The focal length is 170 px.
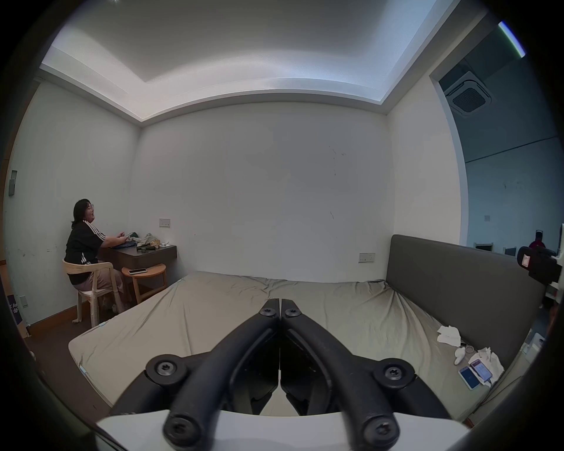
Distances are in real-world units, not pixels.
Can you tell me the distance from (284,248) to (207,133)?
1494 mm

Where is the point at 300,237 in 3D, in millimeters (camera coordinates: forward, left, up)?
(1532, -173, -100)

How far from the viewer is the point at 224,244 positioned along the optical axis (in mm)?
1584

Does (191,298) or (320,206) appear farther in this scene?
(320,206)

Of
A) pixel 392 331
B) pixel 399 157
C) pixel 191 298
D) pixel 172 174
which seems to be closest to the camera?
pixel 392 331

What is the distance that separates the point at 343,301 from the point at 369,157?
137.5cm

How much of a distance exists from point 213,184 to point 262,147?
616 millimetres

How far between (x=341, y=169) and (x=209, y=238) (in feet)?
4.838

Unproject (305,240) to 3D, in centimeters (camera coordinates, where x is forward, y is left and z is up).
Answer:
(153.0, -21.6, -13.0)

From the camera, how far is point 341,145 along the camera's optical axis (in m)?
1.471

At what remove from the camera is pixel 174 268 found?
1643mm

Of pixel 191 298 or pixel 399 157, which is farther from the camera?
pixel 399 157

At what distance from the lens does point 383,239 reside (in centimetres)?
147.8

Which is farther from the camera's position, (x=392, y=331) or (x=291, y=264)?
(x=291, y=264)

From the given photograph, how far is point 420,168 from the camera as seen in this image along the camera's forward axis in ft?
3.338

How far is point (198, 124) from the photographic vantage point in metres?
1.556

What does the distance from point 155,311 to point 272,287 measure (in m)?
0.931

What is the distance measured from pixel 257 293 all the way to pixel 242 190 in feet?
3.114

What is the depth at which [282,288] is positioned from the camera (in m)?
1.361

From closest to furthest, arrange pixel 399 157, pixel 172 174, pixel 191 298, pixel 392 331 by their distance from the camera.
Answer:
1. pixel 392 331
2. pixel 191 298
3. pixel 399 157
4. pixel 172 174

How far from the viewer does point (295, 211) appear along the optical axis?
60.06 inches

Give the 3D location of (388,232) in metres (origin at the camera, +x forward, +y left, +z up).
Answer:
(1.471, -1.067, -0.065)

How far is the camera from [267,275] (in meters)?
1.568
